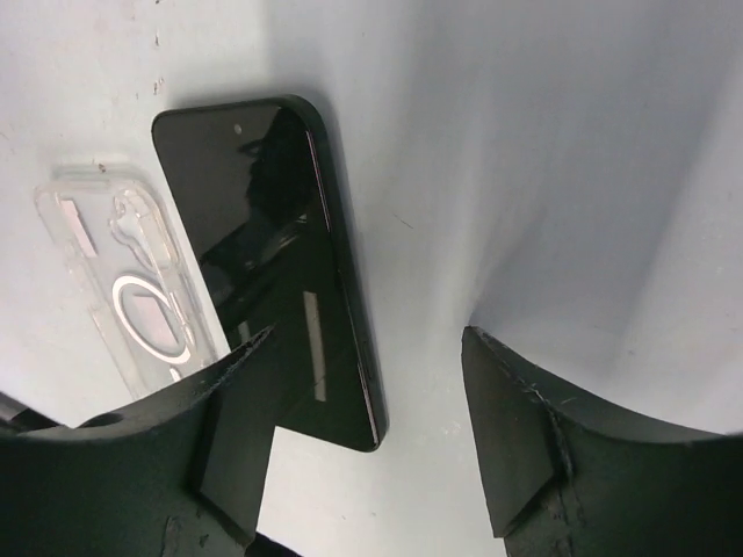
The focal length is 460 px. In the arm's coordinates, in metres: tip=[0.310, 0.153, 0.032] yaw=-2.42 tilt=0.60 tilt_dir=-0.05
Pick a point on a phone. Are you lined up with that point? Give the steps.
Phone: pixel (261, 255)
Where the gripper would land if it went straight down: (392, 311)
Gap right in the image ≈ -0.048 m
Gap up in the image ≈ 0.017 m
Image right, in the arm's axes = (cos(yaw), sin(yaw)) = (cos(-2.42), sin(-2.42)) = (-0.751, -0.661)
Image up, in the arm's axes = (-sin(yaw), cos(yaw)) = (0.661, -0.751)
Move = gap right × image right + gap up × image up = -0.048 × (-0.751, -0.661) + 0.017 × (0.661, -0.751) = (0.047, 0.019) m
Goal = tip + move = (0.310, 0.153) + (0.047, 0.019) = (0.357, 0.172) m
Distance to move = √(0.047² + 0.019²) = 0.051 m
Lined up (within 0.02 m)? 0.051 ≥ 0.02, so no
